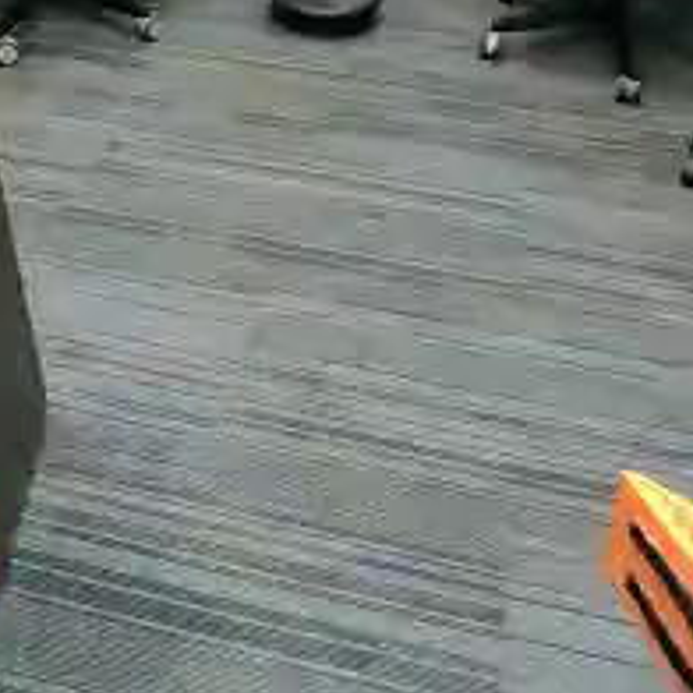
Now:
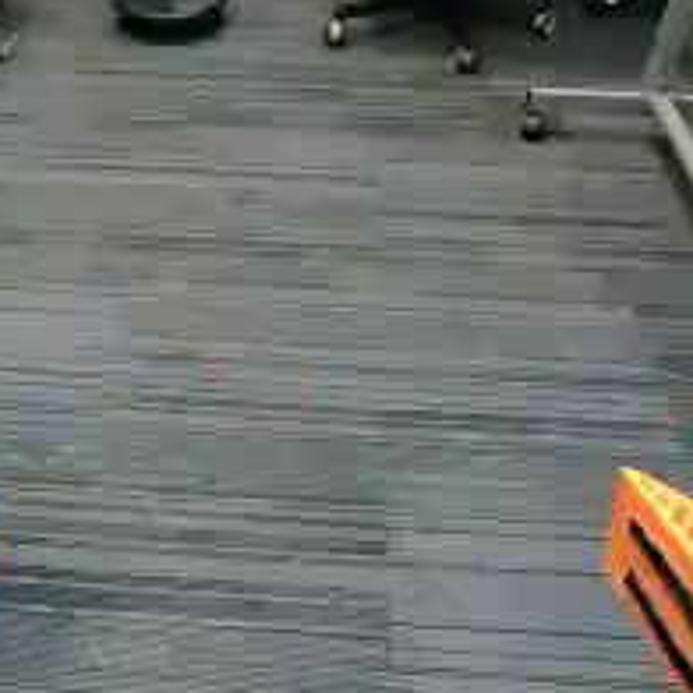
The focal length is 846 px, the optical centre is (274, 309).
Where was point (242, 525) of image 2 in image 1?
[355, 568]
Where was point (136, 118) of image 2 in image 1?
[280, 116]
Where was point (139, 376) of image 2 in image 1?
[263, 394]
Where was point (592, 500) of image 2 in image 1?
out of view
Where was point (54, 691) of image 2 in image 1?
out of view
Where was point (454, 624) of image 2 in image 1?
out of view
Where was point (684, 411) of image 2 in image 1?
out of view
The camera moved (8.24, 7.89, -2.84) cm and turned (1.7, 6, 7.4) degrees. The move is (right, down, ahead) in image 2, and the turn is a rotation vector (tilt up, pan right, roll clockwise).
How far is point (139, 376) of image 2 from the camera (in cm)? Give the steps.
Same point in image 1: (263, 394)
Lens distortion: small
With the camera's turn undone = (263, 394) rotated by (-1.7, -6, -7.4) degrees = (187, 426)
Parallax in y = 426 − 376 = 50 px
Pixels from centre = 426 − 309 = 117 px
Depth = (focal length × move down − pixels from centre × move ahead) ÷ parallax = (846 × 7.89 − 117 × (-2.84)) ÷ 50 = (6674.94 − (-332.28)) ÷ 50 = 7007.22 ÷ 50 = 140.1 cm
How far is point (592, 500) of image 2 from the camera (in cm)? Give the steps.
Same point in image 1: out of view, so can't triangulate
Depth ≈ 121.2 cm
